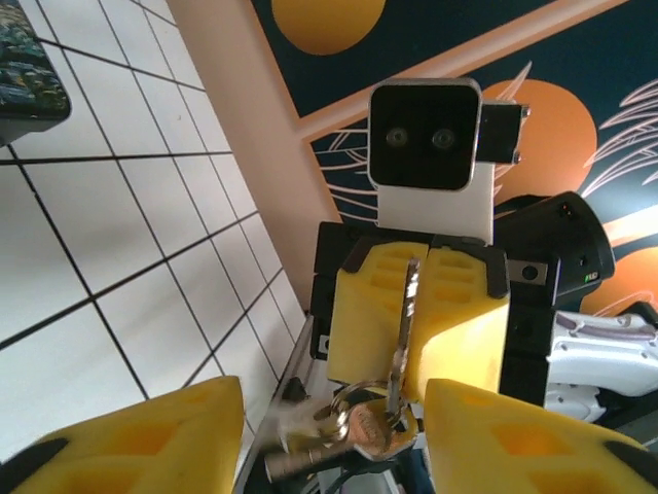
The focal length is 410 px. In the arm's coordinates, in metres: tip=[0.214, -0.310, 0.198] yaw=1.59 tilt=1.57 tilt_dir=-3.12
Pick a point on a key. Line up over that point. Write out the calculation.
Key: at (409, 298)
Spot straight below the gripper: (333, 397)
Offset right in the image ~ -0.003 m
Offset up in the image ~ 0.022 m
Image right, in the arm's axes = (cos(yaw), sin(yaw)) = (cos(1.59), sin(1.59)) = (-0.019, 1.000)
Image up, in the arm's axes = (-sin(yaw), cos(yaw)) = (-1.000, -0.019)
Move = offset right * image right + offset up * image up = -0.003 * (-0.019, 1.000) + 0.022 * (-1.000, -0.019) = (-0.022, -0.003) m
Target = tip + move = (0.214, -0.310) + (-0.022, -0.003) = (0.192, -0.313) m
Length of the move = sqrt((-0.022)**2 + (-0.003)**2) = 0.022 m
Lined up already (within 0.02 m)? 0.022 >= 0.02, so no
